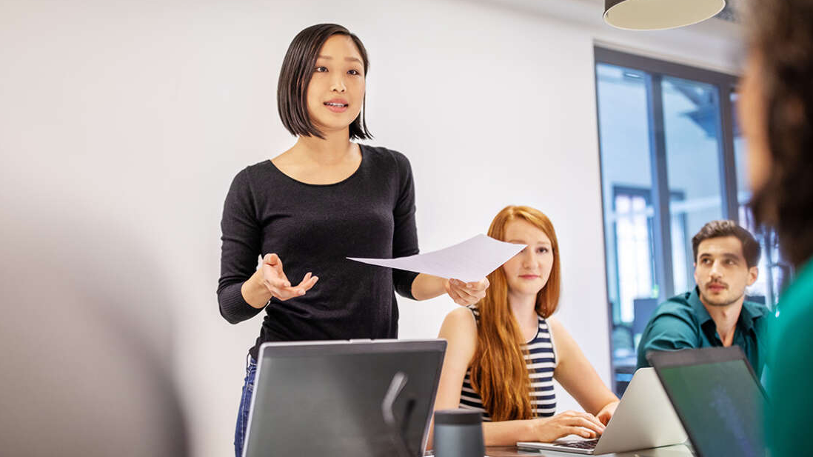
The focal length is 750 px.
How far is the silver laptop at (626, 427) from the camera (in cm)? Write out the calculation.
Edge pixels: (518, 447), (658, 377)
Real size ≈ 34.8 cm
Size in the image = √((658 - 518)² + (447 - 377)²) = 157 px
Depth = focal length × real size / size in the image = 750 × 34.8 / 157 = 166.2 cm
